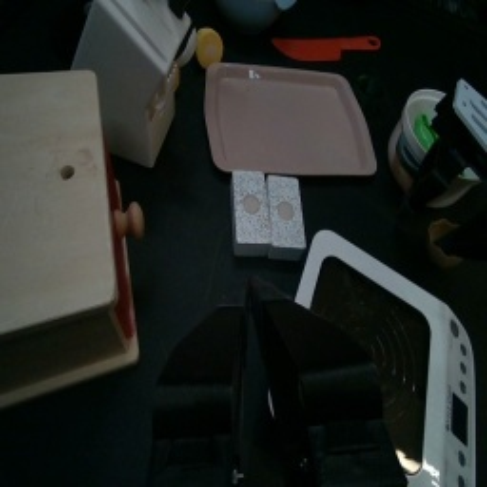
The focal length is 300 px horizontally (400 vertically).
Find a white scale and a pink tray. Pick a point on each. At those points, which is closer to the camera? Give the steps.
White scale: at (446, 455), depth ≈ 25.1 cm
Pink tray: at (267, 118), depth ≈ 44.7 cm
Compare the depths: 25.1 < 44.7
Answer: white scale
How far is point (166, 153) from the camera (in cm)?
38.5
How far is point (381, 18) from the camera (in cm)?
63.4
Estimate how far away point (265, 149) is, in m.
0.421
